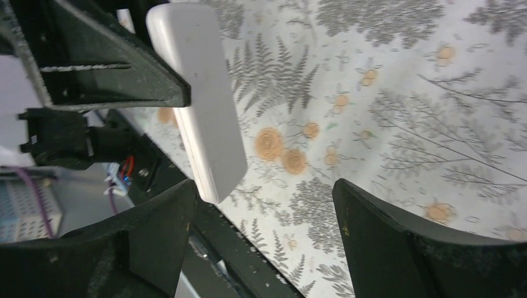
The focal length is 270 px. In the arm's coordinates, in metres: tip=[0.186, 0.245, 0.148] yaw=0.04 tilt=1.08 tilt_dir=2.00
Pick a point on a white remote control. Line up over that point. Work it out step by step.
White remote control: pixel (181, 23)
Going straight down, the gripper lands at: (349, 179)
Gap right in the image: about -0.033 m
Gap up in the image: about 0.091 m
Image right, in the arm's axes = (cos(yaw), sin(yaw)) = (cos(0.04), sin(0.04)) = (0.999, 0.040)
Image up, in the arm's axes = (-sin(yaw), cos(yaw)) = (-0.040, 0.999)
Move = gap right * image right + gap up * image up = -0.033 * (0.999, 0.040) + 0.091 * (-0.040, 0.999) = (-0.037, 0.090) m
Goal = tip + move = (0.186, 0.245) + (-0.037, 0.090) = (0.149, 0.335) m
Distance to move = sqrt((-0.037)^2 + 0.090^2) = 0.097 m
Lined up already (within 0.02 m)? 0.097 >= 0.02, so no
